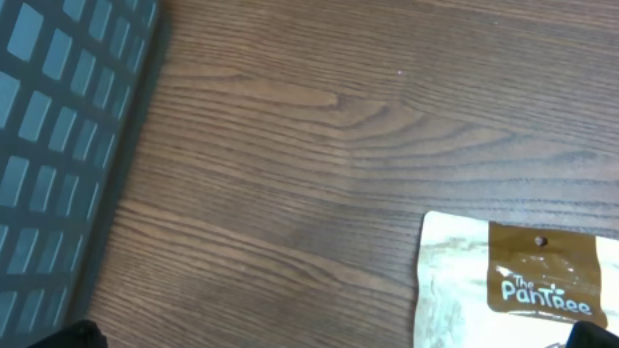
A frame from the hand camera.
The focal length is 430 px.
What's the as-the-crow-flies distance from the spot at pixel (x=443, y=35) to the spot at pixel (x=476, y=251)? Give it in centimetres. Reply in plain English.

The spot at pixel (x=443, y=35) and the spot at pixel (x=476, y=251) are 16.6 cm apart.

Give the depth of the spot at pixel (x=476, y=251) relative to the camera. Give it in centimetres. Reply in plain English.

The estimated depth of the spot at pixel (x=476, y=251) from the camera is 29.2 cm.

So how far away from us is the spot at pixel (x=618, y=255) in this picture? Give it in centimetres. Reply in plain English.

By my estimate, the spot at pixel (x=618, y=255) is 27.4 cm from the camera.

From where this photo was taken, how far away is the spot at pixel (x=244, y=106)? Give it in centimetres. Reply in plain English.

In camera coordinates, the spot at pixel (x=244, y=106) has a depth of 35.3 cm.

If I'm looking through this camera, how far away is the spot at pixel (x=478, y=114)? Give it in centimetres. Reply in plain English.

The estimated depth of the spot at pixel (x=478, y=114) from the camera is 31.5 cm.

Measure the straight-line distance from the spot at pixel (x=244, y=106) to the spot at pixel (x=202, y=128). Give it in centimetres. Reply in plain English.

The distance separating the spot at pixel (x=244, y=106) and the spot at pixel (x=202, y=128) is roughly 3.9 cm.

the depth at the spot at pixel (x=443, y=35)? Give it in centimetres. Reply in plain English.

The spot at pixel (x=443, y=35) lies at roughly 33.5 cm from the camera.

